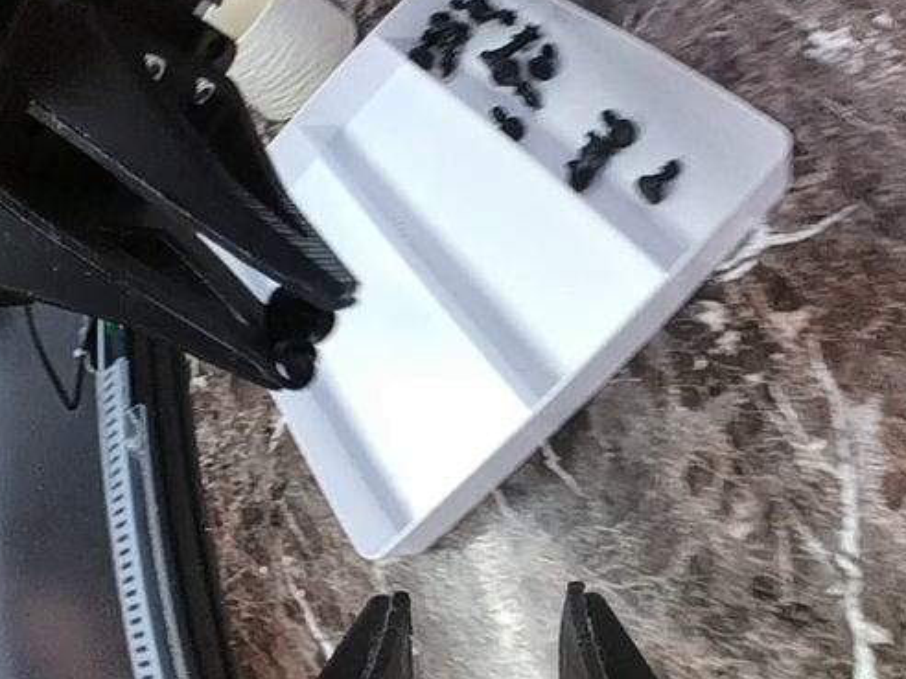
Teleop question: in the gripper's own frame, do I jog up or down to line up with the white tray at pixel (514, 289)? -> To aim directly at the white tray at pixel (514, 289), the end effector must shift, in its own frame, down.
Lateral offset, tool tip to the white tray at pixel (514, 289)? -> 14mm right to line up with the white tray at pixel (514, 289).
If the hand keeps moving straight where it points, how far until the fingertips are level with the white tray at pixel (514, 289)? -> Estimated 225mm.
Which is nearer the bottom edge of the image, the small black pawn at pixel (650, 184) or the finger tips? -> The finger tips are nearer the bottom of the image than the small black pawn at pixel (650, 184).
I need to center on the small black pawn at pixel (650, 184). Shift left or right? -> Right, that's it.
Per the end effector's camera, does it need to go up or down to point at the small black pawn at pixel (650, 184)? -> The answer is up.
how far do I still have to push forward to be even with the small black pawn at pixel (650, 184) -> Something like 224mm.
